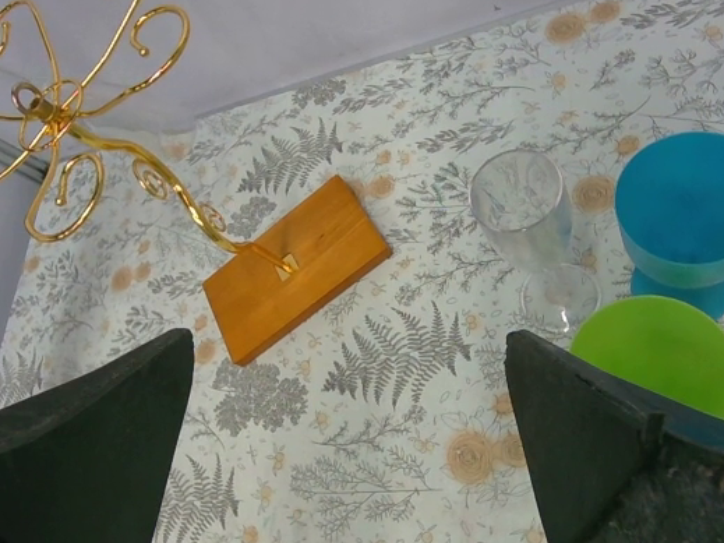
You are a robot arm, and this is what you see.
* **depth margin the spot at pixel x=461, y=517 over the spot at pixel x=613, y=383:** 36.0 cm.
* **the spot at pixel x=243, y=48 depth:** 69.6 cm.
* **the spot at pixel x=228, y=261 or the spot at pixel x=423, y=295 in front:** The spot at pixel x=423, y=295.
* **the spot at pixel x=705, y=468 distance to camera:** 6.6 cm.
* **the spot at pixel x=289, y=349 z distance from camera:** 59.6 cm.
